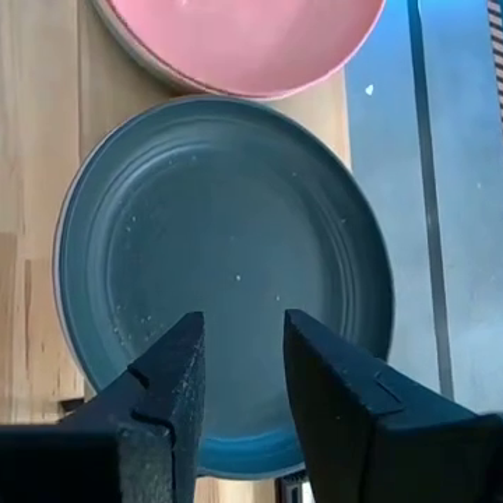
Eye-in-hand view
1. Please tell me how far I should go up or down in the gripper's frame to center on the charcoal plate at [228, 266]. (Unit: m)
Move the gripper 0.04m down.
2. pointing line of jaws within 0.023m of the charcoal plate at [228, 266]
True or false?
False.
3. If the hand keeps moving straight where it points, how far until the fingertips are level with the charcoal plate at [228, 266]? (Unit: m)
I'd say 0.14m.
